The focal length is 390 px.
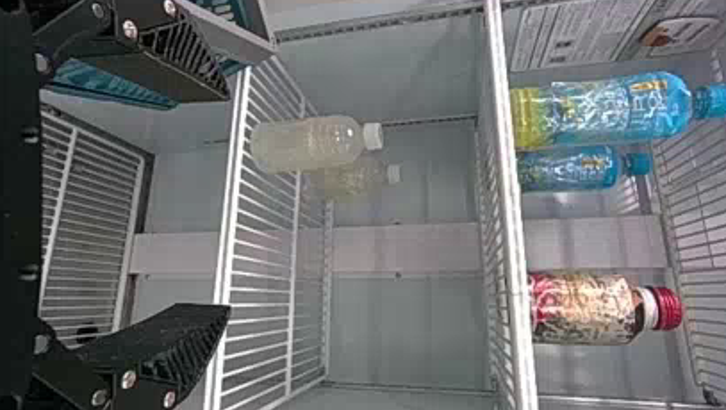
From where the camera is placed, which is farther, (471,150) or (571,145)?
(471,150)

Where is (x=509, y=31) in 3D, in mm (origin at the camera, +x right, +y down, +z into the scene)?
(181, -216, 473)

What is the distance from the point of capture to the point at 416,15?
44.8cm

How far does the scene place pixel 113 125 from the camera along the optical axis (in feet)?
2.495

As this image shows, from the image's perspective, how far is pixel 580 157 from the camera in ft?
1.671

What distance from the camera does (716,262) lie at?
1.770 ft

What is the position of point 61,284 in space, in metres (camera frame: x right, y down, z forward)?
(-0.544, 0.143, 0.700)

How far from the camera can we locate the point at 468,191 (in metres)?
0.705

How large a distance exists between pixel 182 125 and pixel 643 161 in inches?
30.59

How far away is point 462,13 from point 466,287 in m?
0.434

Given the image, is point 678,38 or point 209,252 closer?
point 678,38

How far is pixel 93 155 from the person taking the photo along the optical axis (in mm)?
766

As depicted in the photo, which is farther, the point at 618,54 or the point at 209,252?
the point at 209,252

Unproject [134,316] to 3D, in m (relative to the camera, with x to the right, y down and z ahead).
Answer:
(-0.470, 0.230, 0.799)

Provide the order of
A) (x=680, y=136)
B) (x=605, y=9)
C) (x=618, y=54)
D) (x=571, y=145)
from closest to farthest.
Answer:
(x=571, y=145), (x=605, y=9), (x=618, y=54), (x=680, y=136)

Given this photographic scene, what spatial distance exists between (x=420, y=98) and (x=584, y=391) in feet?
1.740

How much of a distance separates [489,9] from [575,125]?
0.473 ft

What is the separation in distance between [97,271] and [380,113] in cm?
63.2

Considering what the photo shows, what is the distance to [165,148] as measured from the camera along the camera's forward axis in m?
0.881

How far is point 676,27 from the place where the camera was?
1.503 feet

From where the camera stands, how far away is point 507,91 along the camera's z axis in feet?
1.171

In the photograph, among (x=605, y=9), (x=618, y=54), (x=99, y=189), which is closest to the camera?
(x=605, y=9)

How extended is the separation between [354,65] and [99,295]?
67.0 cm
